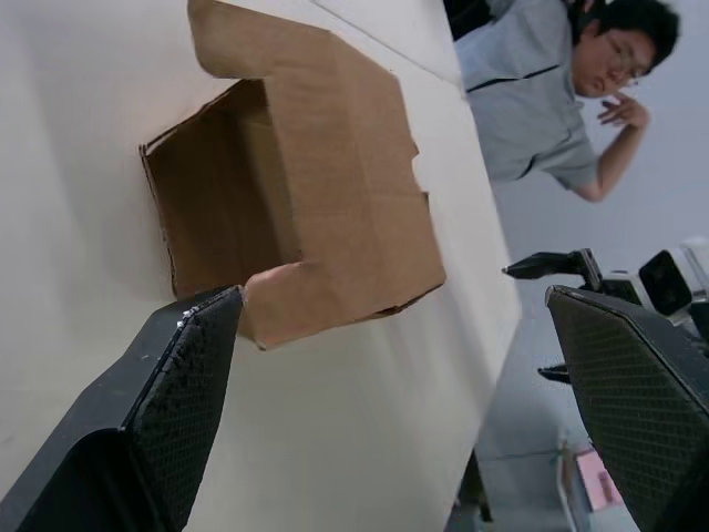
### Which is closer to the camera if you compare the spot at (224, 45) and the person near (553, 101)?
the spot at (224, 45)

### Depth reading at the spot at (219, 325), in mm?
85 mm

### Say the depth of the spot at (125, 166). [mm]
147 mm

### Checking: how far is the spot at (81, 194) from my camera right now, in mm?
134 mm

